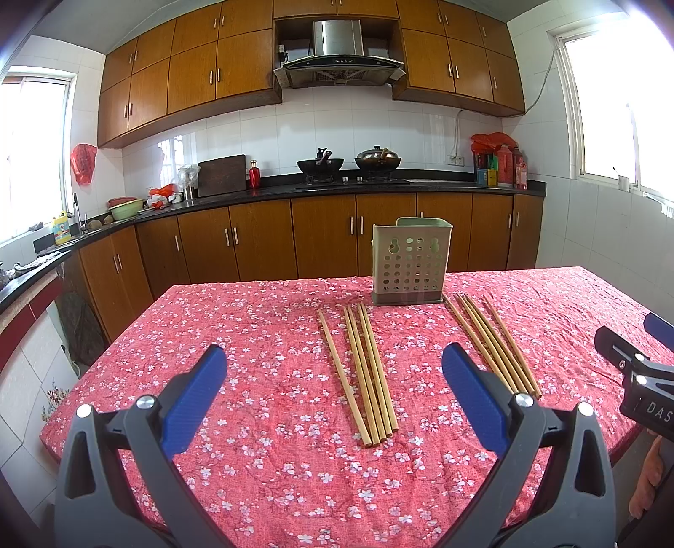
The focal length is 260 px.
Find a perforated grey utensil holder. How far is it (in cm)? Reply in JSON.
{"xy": [410, 252], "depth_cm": 40.7}
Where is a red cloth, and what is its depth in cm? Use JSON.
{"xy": [277, 465], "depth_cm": 18.2}
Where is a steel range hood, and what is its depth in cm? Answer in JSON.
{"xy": [340, 61], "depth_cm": 121.8}
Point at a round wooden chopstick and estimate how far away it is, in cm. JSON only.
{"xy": [366, 438], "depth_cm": 20.5}
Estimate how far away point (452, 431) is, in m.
0.202
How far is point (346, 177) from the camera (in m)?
1.728
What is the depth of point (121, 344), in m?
0.328
